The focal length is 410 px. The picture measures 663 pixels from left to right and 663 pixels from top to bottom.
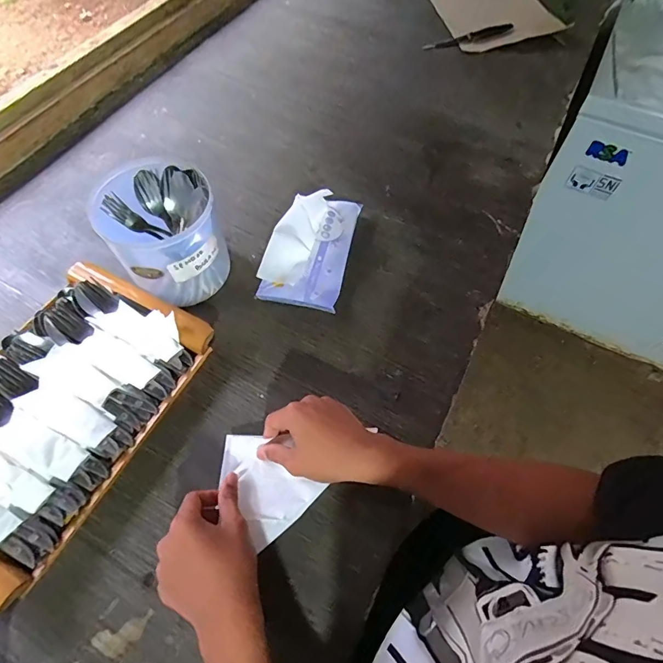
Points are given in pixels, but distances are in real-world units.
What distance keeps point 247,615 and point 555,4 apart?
159.8 centimetres

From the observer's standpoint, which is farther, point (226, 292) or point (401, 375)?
point (226, 292)

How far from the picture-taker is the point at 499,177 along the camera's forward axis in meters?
0.705

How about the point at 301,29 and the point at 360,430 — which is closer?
the point at 360,430

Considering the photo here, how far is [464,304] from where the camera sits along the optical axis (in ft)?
1.907

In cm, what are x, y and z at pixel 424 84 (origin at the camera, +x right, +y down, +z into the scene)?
(19.2, -50.6, 84.3)

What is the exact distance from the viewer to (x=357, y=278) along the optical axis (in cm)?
59.2

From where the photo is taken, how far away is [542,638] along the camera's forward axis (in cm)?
25.8

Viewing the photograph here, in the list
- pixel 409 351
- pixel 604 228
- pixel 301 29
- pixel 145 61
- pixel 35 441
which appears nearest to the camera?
pixel 35 441

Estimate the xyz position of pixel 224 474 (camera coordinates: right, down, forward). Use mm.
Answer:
(-120, 160, 459)

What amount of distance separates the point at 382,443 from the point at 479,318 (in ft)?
0.865

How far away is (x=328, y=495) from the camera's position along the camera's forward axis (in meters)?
0.446

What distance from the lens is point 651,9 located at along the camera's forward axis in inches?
47.88

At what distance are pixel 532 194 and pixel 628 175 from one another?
63.0 centimetres

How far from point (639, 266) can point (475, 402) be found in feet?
2.289

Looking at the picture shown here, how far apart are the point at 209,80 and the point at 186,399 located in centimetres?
68.4

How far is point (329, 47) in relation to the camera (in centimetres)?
89.0

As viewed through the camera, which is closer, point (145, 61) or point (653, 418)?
point (145, 61)

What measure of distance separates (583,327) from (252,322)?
1.521 metres

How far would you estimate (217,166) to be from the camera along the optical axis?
70.5 centimetres

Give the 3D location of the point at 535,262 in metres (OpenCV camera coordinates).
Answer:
(0.736, -0.250, 1.482)

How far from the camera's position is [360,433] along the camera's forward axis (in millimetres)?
412

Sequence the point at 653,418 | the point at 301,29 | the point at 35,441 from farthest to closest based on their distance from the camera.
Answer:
the point at 653,418 > the point at 301,29 > the point at 35,441
